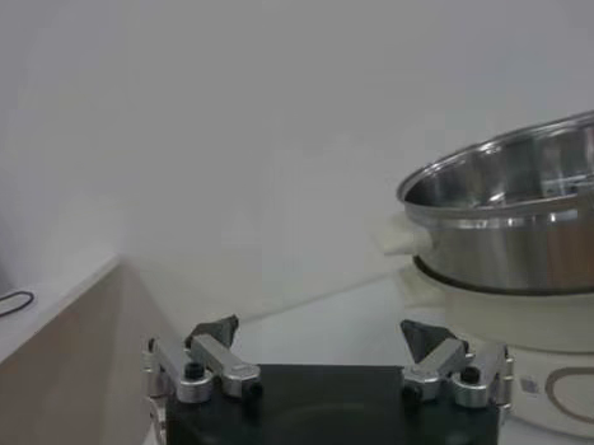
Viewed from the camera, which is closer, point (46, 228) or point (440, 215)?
point (440, 215)

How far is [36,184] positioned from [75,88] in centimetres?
19.1

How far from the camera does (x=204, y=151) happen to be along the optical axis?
0.73 metres

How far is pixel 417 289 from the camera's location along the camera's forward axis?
1.378 feet

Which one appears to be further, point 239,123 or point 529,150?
point 239,123

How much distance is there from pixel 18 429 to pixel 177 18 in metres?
0.88

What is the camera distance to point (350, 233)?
29.85 inches

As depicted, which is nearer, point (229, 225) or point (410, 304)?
point (410, 304)

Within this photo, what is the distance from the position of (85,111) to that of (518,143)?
2.221 ft

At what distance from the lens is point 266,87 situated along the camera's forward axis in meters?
0.70

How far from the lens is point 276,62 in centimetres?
68.6

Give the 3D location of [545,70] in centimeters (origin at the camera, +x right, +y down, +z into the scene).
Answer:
(39.9, -24.4, 66.1)

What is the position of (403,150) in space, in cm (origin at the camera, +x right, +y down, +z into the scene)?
(18.3, -12.3, 71.3)

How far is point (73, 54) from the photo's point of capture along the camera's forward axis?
0.69 metres

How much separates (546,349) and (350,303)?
40.5 cm

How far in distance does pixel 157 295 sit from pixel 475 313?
0.61 metres

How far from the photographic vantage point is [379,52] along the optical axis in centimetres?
67.3

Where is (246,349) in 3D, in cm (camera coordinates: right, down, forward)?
(-8.6, 21.4, 71.0)

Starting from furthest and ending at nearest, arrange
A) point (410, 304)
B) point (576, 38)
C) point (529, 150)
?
point (576, 38) > point (529, 150) > point (410, 304)

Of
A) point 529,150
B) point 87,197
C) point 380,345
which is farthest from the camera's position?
point 87,197

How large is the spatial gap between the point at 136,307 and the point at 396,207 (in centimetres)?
52.6

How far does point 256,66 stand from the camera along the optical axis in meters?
0.69

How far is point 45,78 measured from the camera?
2.319ft
